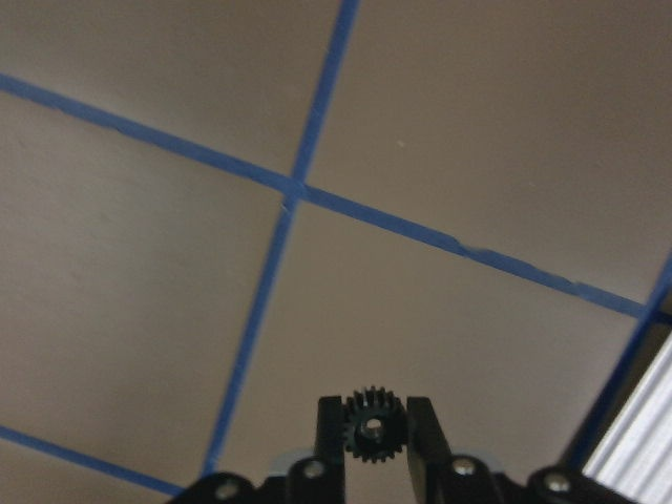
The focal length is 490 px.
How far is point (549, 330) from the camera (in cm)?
32.0
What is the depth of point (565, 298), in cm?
31.4
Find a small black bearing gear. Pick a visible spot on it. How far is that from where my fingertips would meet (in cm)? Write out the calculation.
Where the fingertips would meet: at (374, 427), depth ≈ 16.0 cm
Small black bearing gear: at (374, 429), depth ≈ 16.1 cm
Ahead = object depth − fingertip depth = 16.1 − 16.0 = 0.1 cm
Right of the fingertips ≈ 0.0 cm
Down from the fingertips ≈ 0.1 cm
Distance = √(ahead² + right² + down²) = √(0.1² + 0.0² + 0.1²) = 0.1 cm
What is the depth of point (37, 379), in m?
0.344
